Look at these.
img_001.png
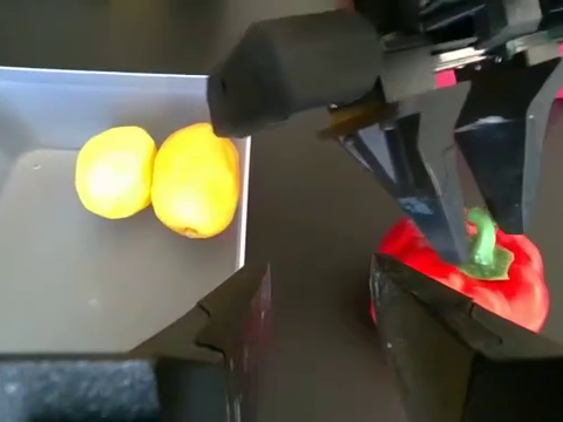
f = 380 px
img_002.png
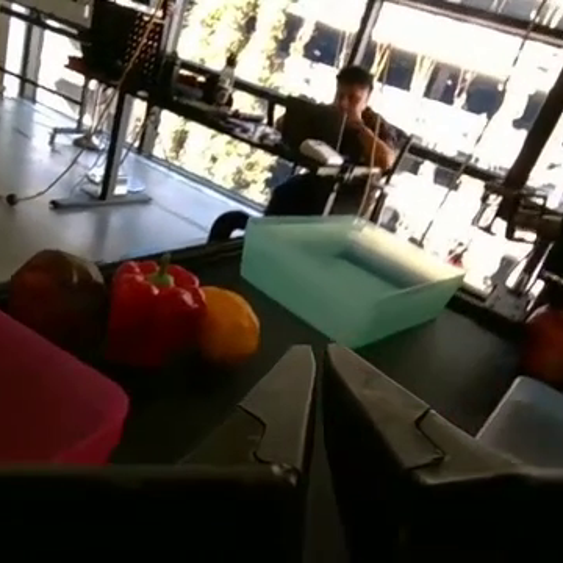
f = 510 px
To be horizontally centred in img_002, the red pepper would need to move right.
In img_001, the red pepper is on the right.
